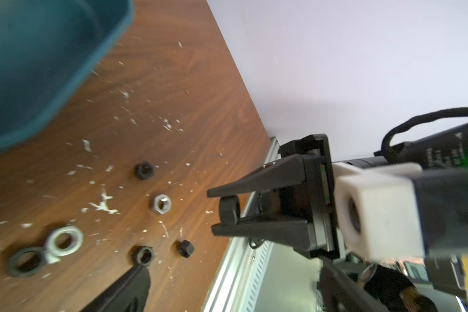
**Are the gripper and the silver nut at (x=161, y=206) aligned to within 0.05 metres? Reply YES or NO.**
NO

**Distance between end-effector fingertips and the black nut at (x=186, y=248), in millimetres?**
Approximately 176 millimetres

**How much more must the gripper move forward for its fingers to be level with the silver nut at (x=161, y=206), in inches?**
Approximately 5.5 inches

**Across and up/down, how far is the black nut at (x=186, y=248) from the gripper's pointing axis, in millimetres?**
Left by 63 millimetres and down by 119 millimetres

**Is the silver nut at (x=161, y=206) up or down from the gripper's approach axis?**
Down

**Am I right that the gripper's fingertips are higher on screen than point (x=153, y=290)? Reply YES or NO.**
YES

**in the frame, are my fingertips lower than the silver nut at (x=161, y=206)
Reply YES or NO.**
YES

